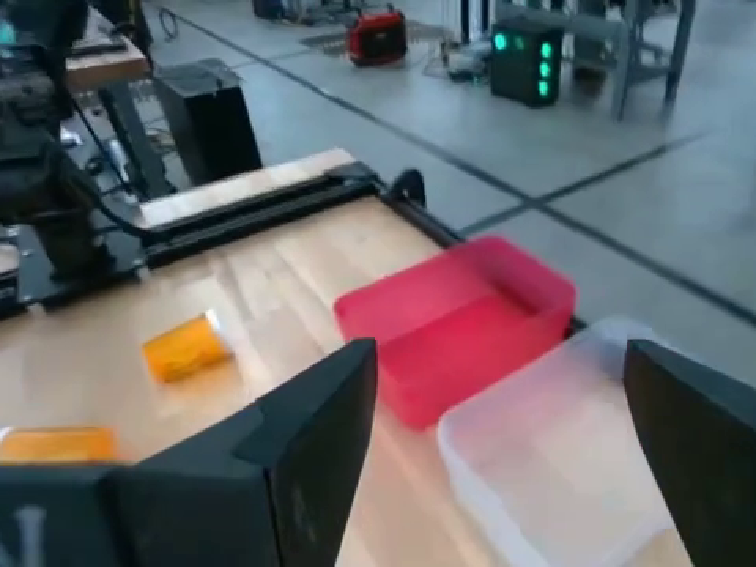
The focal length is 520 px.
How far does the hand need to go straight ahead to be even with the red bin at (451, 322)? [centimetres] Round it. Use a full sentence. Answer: The forward offset of the red bin at (451, 322) from the gripper's fingertips along the approach axis is 37 centimetres.
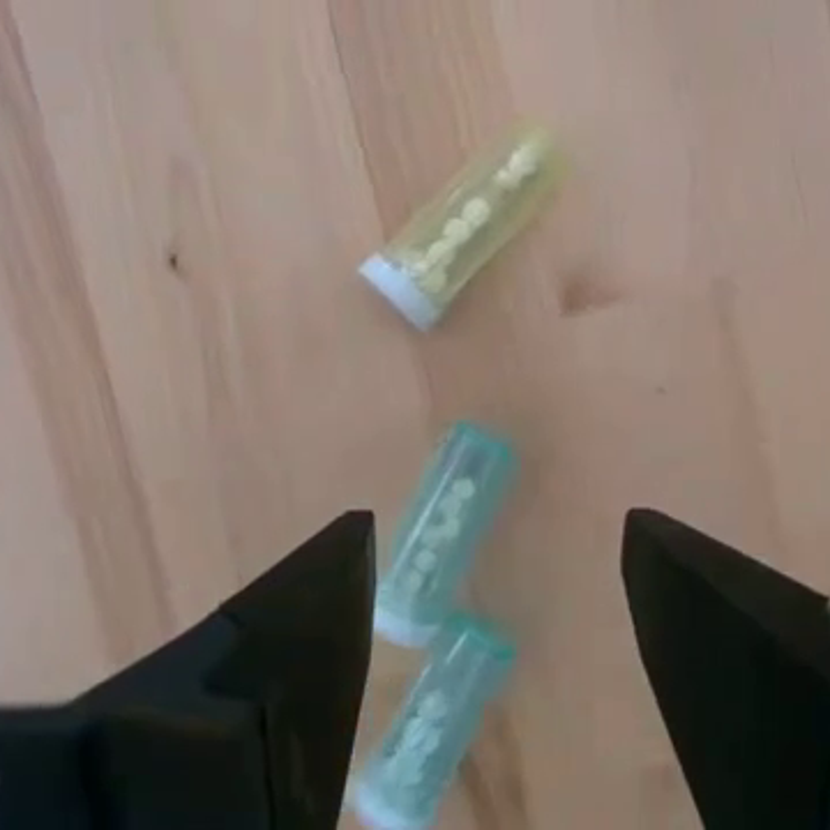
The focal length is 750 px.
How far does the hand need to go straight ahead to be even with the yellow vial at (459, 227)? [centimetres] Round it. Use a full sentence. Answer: The forward offset of the yellow vial at (459, 227) from the gripper's fingertips along the approach axis is 13 centimetres.
